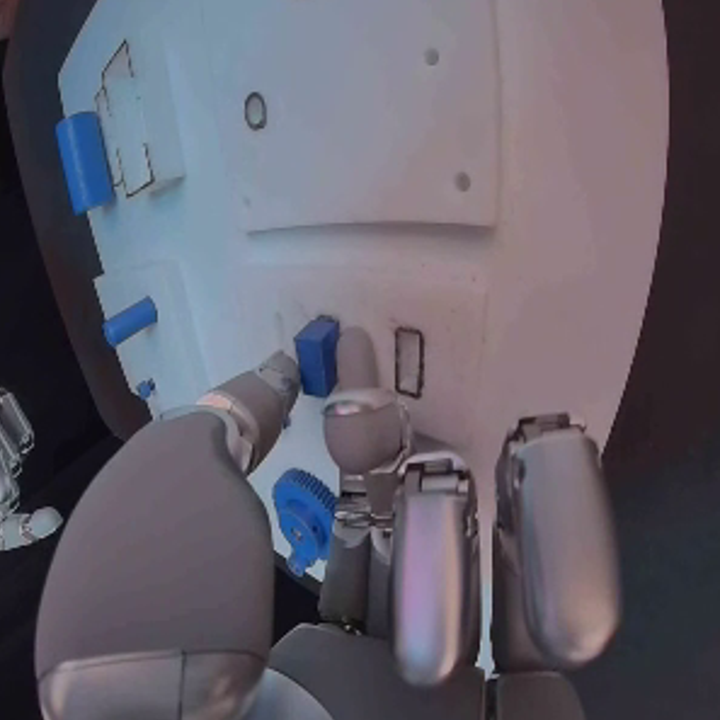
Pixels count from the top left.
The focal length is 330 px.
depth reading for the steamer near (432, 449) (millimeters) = steamer not found
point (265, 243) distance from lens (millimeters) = 151
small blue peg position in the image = (313, 338)
